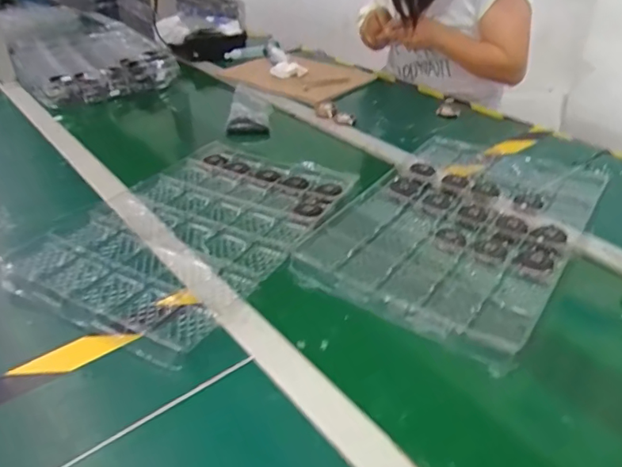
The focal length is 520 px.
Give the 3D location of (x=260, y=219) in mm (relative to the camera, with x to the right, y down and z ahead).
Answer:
(-75, -21, 769)

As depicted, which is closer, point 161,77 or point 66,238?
point 66,238

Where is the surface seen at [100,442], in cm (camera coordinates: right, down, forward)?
(-18.8, 18.6, 46.5)

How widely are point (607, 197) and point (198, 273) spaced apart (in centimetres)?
60.1

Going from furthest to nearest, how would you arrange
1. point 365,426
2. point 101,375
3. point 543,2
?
point 543,2
point 101,375
point 365,426

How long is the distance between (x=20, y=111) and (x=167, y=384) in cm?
92.1

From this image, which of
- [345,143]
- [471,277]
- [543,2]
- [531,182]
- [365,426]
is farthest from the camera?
[543,2]

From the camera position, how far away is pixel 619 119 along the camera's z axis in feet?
5.090

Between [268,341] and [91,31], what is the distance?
1.378 m

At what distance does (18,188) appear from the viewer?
95.2 cm

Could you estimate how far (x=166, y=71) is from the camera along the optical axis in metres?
1.283

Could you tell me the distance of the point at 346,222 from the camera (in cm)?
72.5

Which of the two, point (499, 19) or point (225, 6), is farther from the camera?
point (225, 6)

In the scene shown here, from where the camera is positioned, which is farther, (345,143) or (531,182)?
(345,143)

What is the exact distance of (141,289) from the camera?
624 mm

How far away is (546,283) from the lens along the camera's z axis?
2.047 ft

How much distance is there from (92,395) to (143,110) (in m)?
0.948

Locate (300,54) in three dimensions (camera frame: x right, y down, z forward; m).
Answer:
(-0.028, -0.510, 1.471)

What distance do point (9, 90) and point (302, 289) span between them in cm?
105.1

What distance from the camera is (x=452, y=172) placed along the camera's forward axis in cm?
85.7

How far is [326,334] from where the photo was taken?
576mm

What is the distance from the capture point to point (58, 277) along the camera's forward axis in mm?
650

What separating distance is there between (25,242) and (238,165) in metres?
0.356
